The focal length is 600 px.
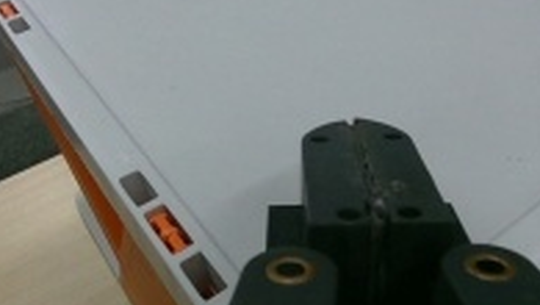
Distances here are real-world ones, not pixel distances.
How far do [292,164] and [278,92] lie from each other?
0.040 metres

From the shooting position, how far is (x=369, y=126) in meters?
0.101

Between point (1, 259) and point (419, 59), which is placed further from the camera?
point (1, 259)

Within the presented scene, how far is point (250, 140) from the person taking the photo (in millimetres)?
120

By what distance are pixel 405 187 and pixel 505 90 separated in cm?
6.5

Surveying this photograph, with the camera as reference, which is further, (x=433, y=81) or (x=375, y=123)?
(x=433, y=81)

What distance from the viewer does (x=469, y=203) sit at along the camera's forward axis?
94 mm

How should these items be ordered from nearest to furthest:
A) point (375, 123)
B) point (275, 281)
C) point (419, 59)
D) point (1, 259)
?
point (275, 281) < point (375, 123) < point (419, 59) < point (1, 259)

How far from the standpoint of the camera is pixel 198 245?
104mm

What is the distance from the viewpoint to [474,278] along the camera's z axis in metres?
0.067

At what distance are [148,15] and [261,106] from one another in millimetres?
57

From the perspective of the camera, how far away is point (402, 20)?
0.521 ft

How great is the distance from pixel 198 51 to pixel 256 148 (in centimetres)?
5.3

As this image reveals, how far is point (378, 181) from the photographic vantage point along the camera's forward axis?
8.4cm

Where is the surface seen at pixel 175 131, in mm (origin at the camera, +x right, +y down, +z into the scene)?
(-21, -5, 136)

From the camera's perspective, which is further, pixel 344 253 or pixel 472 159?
pixel 472 159

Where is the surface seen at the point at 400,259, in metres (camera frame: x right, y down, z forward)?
(0.017, 0.013, 0.076)

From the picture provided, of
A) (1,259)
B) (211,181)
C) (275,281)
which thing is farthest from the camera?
(1,259)

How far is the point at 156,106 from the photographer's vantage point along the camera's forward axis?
143mm

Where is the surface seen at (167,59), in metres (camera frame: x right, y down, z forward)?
(-0.026, -0.024, 0.157)

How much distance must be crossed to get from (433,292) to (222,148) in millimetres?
59

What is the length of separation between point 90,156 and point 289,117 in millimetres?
45

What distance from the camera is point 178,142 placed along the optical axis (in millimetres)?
133
